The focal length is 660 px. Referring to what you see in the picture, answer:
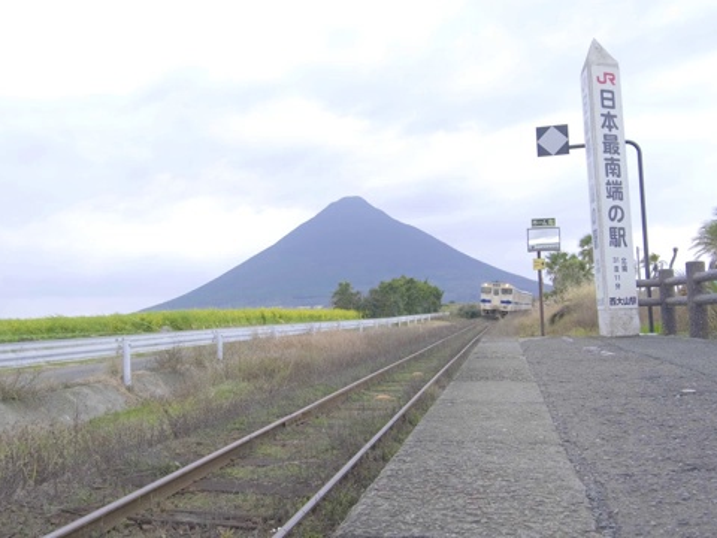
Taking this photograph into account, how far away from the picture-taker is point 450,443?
620cm

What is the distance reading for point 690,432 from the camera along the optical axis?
589 cm

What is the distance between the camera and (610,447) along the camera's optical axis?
5.63m

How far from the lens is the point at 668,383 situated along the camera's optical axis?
8690 mm

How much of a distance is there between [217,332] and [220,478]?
9.37 metres

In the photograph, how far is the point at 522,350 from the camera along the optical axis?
55.7 feet

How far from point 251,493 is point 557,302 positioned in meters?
30.7

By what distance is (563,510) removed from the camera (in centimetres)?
406

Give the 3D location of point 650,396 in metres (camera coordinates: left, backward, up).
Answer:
(-3.41, -7.90, -1.49)

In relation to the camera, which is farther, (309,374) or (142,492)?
(309,374)

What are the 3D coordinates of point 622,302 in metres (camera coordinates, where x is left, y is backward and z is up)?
(-6.52, -16.72, -0.84)

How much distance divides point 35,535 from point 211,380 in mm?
8159

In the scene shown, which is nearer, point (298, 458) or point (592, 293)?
point (298, 458)

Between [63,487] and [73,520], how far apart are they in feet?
2.92

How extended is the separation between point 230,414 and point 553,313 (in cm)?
2382

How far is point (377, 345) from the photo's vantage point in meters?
20.5

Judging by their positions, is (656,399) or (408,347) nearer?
(656,399)

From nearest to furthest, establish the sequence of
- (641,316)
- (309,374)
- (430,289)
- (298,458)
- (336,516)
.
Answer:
(336,516)
(298,458)
(309,374)
(641,316)
(430,289)

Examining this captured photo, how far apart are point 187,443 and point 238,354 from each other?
715 cm

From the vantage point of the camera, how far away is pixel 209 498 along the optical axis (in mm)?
4884

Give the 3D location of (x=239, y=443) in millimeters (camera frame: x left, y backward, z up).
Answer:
(1130, -6244, -1654)

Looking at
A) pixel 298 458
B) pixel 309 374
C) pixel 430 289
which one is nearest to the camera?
pixel 298 458

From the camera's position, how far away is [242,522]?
4220 mm
